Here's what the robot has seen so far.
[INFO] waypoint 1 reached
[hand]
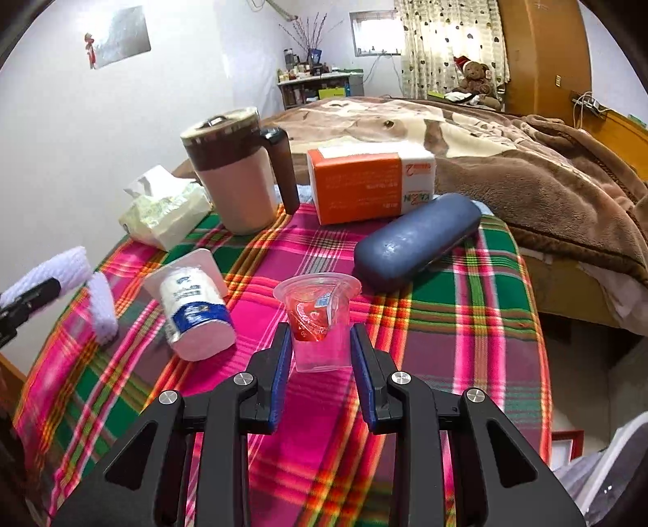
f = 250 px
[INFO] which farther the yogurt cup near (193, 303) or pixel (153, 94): Pixel (153, 94)
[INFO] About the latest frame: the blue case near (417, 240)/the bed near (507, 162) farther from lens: The bed
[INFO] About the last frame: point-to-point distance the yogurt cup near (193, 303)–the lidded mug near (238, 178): 143 mm
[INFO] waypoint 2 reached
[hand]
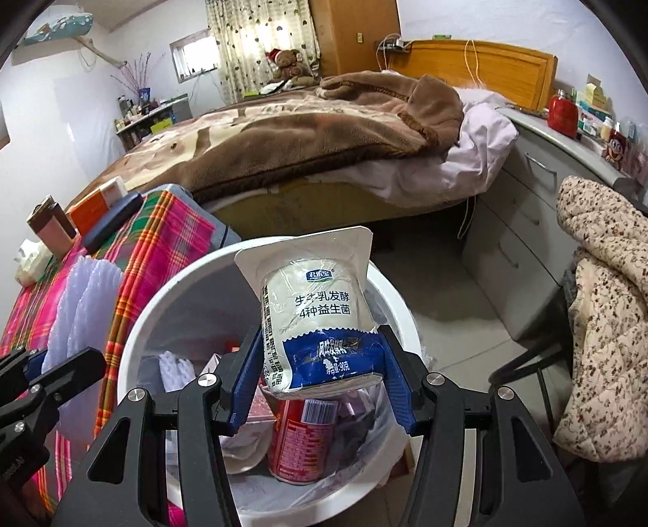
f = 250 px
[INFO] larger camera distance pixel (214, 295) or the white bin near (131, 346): Pixel (214, 295)
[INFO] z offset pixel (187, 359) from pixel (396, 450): 103 mm
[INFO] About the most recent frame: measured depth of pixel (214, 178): 559 mm
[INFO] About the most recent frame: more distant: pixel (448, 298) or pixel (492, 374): Pixel (448, 298)
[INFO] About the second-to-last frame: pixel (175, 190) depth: 295 mm
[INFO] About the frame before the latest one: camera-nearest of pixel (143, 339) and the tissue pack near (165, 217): Pixel (143, 339)
